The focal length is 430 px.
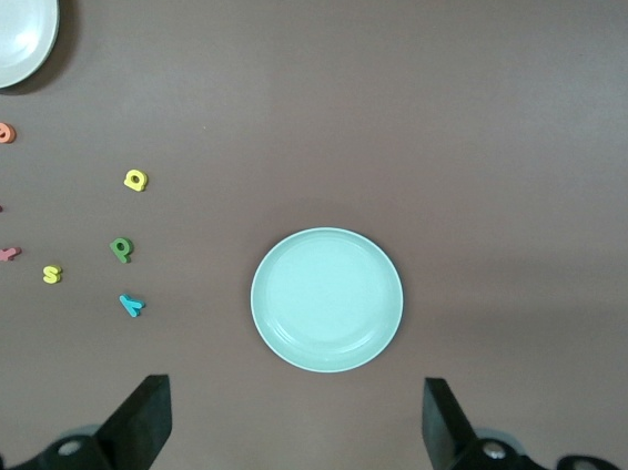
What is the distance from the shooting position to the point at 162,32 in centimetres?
53.7

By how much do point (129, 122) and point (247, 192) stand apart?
0.582 ft

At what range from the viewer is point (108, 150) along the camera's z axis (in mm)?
570

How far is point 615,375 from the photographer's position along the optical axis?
1.890ft

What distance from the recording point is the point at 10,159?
582mm

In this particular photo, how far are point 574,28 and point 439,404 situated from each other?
55.3 centimetres

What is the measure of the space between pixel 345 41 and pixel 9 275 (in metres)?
0.560

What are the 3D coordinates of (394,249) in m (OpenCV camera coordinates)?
(0.107, 0.020, 0.567)

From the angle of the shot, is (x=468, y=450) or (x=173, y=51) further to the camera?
(x=173, y=51)

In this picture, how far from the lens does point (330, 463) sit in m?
0.633

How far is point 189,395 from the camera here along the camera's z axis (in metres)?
0.629

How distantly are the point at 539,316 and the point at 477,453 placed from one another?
54.0 centimetres

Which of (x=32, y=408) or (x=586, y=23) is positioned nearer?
(x=586, y=23)

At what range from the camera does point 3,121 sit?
1.878ft

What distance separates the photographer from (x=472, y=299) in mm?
571

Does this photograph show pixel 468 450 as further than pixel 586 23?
No

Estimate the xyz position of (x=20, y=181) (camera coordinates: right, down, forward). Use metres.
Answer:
(-0.395, -0.073, 0.587)

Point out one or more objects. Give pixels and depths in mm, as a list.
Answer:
- green plate (326, 299): 583 mm
